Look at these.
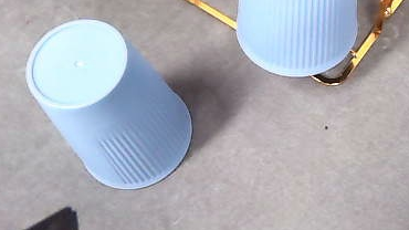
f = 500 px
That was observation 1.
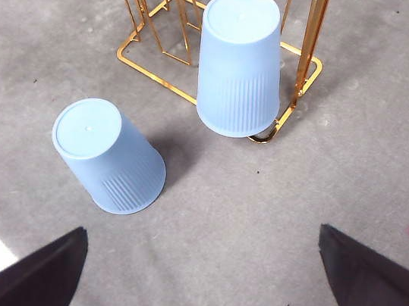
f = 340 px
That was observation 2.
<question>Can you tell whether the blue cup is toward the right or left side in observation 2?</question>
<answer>Left</answer>
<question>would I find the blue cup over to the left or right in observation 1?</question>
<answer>Left</answer>
